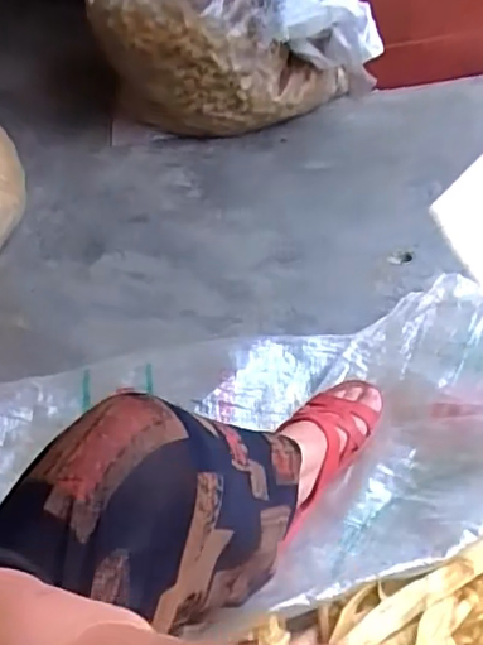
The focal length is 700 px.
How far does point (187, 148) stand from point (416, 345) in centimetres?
65.4

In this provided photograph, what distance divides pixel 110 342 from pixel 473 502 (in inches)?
20.20

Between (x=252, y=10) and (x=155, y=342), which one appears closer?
(x=155, y=342)

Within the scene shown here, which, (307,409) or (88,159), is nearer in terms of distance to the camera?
(307,409)

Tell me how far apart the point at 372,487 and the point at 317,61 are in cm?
85.6

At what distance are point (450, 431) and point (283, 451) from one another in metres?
0.210

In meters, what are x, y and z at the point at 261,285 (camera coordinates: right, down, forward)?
(0.030, -0.055, 1.058)

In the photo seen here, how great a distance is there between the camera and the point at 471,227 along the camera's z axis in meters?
1.212

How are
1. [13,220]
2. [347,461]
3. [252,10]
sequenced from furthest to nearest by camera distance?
[252,10], [13,220], [347,461]

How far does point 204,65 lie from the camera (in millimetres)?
1239

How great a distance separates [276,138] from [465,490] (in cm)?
82.3

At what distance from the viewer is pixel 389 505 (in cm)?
75.6

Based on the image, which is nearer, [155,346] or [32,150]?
[155,346]

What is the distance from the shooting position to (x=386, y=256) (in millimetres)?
1069

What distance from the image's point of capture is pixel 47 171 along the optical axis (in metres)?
1.285

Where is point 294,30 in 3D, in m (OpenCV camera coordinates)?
(0.091, -0.501, 1.182)

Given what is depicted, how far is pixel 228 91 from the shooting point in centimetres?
126.6

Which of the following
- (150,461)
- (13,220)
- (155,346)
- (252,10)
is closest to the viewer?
(150,461)

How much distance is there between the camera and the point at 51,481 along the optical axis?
38.3 centimetres

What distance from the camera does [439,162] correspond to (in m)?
1.243

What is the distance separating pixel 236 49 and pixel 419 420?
2.494 feet

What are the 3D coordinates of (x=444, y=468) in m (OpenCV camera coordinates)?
(0.215, 0.154, 0.750)

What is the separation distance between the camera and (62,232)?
117.0 cm
